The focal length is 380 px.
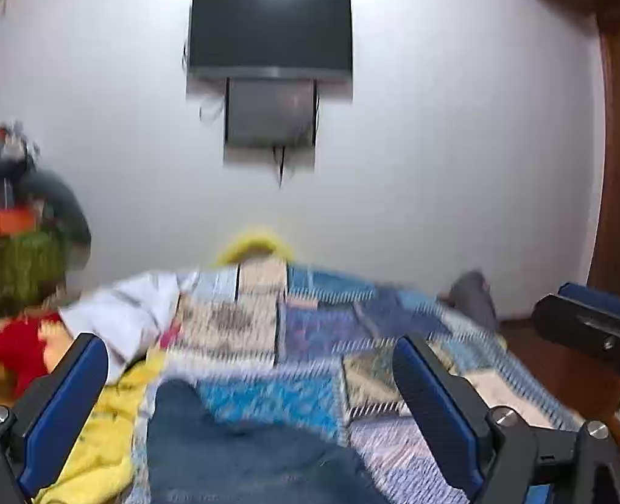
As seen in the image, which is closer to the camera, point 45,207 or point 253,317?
point 253,317

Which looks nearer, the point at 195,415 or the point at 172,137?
the point at 195,415

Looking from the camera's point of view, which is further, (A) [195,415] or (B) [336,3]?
(B) [336,3]

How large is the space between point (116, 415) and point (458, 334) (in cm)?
73.2

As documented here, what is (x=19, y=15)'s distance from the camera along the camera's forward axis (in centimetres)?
128.1

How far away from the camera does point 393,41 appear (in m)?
1.588

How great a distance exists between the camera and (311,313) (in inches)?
37.00

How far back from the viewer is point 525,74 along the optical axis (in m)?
1.691

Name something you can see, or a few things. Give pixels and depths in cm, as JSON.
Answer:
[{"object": "yellow fleece blanket", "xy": [102, 446], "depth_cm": 38.8}, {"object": "red plush toy", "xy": [23, 348], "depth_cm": 53.5}, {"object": "patchwork bedspread", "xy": [309, 330], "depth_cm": 87.9}, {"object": "white cloth", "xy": [133, 300], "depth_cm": 88.3}, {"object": "green basket", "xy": [11, 257], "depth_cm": 119.9}]

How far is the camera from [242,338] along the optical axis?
31.88 inches

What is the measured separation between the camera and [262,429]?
0.476 m

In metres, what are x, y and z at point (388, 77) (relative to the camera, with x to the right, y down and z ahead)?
(0.400, -0.819, 1.635)

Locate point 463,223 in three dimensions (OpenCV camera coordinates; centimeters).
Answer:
(82.1, -14.1, 186.9)

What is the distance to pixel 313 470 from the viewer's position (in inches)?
15.80

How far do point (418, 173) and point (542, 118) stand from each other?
35.83 inches

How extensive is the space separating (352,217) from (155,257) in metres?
0.985

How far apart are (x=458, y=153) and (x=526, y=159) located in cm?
47.4

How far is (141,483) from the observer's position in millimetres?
367
